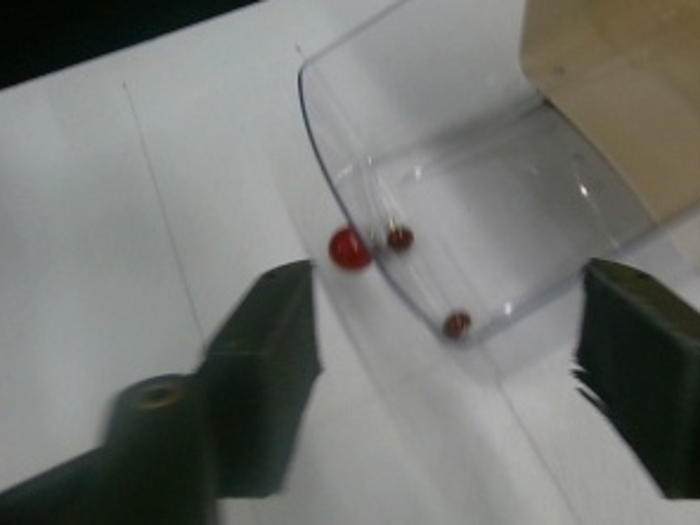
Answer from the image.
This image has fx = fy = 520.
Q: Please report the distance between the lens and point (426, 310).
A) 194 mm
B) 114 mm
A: A)
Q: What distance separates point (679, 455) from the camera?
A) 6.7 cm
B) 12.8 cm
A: A)
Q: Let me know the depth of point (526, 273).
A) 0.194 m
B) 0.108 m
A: A)
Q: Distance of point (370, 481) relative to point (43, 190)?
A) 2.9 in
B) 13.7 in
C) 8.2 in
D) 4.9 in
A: C)
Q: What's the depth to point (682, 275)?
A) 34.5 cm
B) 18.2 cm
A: B)
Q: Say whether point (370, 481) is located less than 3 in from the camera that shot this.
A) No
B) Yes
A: A)
